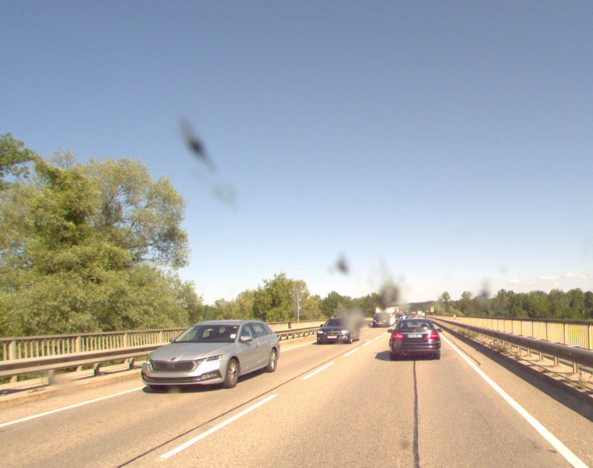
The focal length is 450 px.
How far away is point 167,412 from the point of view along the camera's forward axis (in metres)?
8.17

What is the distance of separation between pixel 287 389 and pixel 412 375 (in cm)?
339

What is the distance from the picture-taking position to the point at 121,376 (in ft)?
41.5

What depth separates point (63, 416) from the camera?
8340mm

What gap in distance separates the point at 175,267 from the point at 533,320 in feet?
96.2

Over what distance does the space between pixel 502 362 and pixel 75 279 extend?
67.6ft

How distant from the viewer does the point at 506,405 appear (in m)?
6.52

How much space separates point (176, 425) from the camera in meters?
6.97

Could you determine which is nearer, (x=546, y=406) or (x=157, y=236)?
(x=546, y=406)

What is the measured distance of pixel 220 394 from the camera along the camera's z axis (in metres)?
9.51

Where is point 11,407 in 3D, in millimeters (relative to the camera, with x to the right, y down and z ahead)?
(-4891, 3126, 9095)

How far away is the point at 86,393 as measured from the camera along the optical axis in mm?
10847

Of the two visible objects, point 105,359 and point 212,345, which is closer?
point 212,345

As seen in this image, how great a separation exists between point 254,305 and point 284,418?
35.5 m

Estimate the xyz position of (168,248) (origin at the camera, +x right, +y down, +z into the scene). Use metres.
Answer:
(-9.18, 1.34, 38.09)

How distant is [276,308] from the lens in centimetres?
4297

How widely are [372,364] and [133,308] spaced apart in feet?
62.0

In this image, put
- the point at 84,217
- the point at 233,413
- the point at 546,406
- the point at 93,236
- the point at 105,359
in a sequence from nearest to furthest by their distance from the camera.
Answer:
the point at 546,406 → the point at 233,413 → the point at 105,359 → the point at 84,217 → the point at 93,236

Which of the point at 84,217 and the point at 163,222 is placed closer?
the point at 84,217

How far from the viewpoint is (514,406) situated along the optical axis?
20.7 feet

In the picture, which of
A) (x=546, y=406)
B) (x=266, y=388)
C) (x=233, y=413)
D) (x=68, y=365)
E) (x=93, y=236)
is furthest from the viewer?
(x=93, y=236)

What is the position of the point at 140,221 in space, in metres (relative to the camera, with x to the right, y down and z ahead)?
(-10.08, -0.53, 35.09)

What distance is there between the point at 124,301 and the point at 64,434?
2109 centimetres
